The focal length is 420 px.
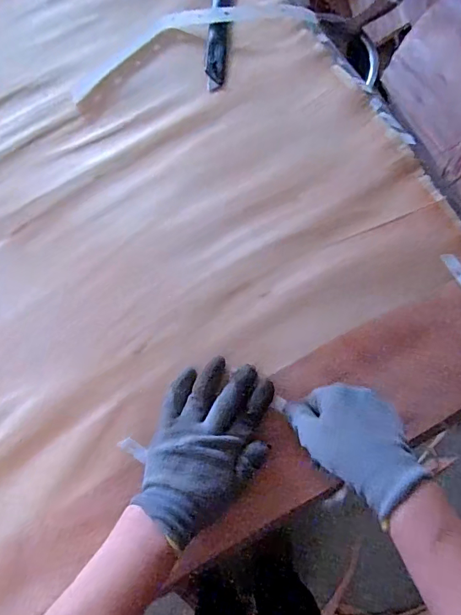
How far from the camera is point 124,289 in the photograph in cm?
43.9

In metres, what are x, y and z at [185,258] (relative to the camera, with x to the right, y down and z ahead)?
(-0.047, -0.049, 0.450)

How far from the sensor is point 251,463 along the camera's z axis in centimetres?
37.6

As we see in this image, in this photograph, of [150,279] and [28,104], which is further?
[28,104]

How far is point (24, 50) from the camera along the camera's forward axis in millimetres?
564

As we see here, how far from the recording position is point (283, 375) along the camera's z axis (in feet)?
1.37

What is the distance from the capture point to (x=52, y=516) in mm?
394

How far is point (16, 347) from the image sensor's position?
425 millimetres

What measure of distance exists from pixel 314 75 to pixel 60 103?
29.8 centimetres

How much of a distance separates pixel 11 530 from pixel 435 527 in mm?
372

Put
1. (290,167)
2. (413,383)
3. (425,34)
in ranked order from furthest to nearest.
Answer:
(425,34)
(290,167)
(413,383)

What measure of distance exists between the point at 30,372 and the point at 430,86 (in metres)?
1.22

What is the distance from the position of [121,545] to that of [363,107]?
505 mm

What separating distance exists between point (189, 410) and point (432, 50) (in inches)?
47.21

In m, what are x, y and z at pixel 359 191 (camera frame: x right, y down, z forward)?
(0.136, -0.121, 0.455)

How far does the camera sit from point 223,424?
390 mm

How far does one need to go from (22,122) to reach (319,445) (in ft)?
1.59

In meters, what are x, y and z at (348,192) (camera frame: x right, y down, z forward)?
(0.125, -0.120, 0.456)

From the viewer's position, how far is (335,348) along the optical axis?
16.87 inches

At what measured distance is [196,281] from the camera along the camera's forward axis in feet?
1.47

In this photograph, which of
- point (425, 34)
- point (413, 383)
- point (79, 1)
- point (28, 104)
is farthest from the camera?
point (425, 34)

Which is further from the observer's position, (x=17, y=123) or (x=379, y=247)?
(x=17, y=123)
